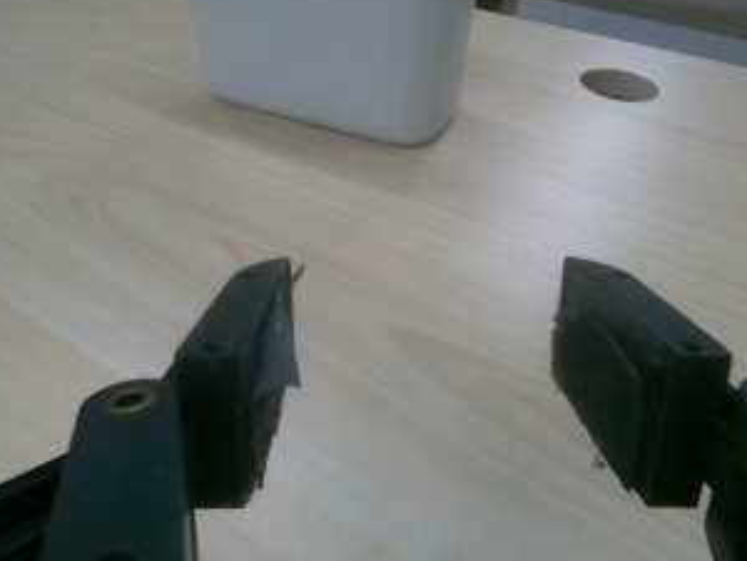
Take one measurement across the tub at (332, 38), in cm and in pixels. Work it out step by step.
Real span ≈ 14.1 cm
Edges: (202, 53), (464, 53)
Span in the image = 464 − 202 = 262 px
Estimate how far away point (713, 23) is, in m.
1.314
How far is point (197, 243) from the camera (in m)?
0.227
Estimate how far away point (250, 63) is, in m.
0.286
